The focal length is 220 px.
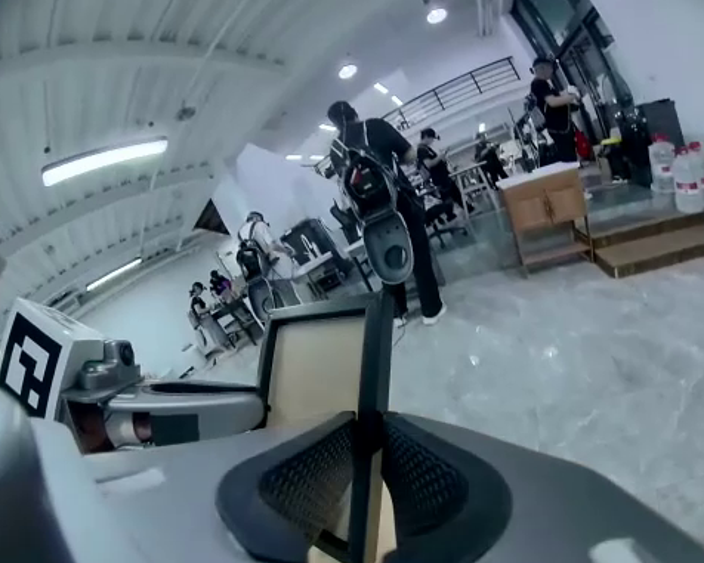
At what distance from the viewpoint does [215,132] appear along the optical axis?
2.523m

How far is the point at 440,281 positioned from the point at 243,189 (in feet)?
9.898

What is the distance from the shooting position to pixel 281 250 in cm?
243.9

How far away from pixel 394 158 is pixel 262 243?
1537mm

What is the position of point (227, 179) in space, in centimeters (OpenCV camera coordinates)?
(-186.0, -154.3, 306.9)

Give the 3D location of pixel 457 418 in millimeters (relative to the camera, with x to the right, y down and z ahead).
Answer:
(483, 628, 842)

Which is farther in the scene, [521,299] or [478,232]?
[478,232]

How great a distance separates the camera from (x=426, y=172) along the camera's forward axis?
3.295m

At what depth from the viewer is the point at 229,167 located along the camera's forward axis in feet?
9.944

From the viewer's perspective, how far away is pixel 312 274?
2.618 metres

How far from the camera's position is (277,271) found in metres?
2.418

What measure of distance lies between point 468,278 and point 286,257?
6.403 ft

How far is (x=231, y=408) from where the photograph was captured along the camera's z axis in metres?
0.128

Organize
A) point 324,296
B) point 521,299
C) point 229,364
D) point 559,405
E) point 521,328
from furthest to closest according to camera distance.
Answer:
1. point 229,364
2. point 324,296
3. point 521,299
4. point 521,328
5. point 559,405

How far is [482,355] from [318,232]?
271.4 centimetres

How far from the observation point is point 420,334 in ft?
5.403

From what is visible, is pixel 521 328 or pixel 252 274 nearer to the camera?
pixel 521 328

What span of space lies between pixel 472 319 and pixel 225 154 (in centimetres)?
370.3

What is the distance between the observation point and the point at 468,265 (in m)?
2.088

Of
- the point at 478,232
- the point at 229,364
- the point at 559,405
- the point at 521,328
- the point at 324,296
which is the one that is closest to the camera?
the point at 559,405

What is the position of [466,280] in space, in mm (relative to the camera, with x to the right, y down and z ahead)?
(1146, -35, 2086)

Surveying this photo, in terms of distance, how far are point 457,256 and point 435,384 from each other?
4.714ft

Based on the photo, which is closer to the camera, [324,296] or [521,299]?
[521,299]
